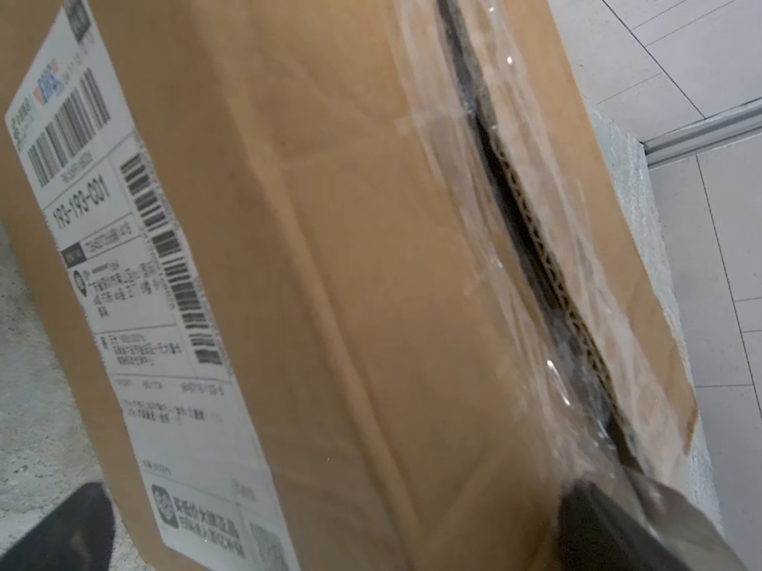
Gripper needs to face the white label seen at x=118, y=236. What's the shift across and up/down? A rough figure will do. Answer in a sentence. Lining the jaws up with the white label seen at x=118, y=236 requires a translation of 2 inches to the left and 1 inch up.
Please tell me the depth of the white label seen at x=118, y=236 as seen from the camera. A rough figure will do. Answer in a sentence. Looking through the camera, the white label seen at x=118, y=236 is about 5 inches away.
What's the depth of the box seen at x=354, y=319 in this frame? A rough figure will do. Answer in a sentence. The box seen at x=354, y=319 has a depth from the camera of 3 inches.
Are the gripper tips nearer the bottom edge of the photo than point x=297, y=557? No.
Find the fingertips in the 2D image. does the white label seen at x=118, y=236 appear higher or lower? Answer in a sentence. In the 2D image, the white label seen at x=118, y=236 appears higher than the fingertips.
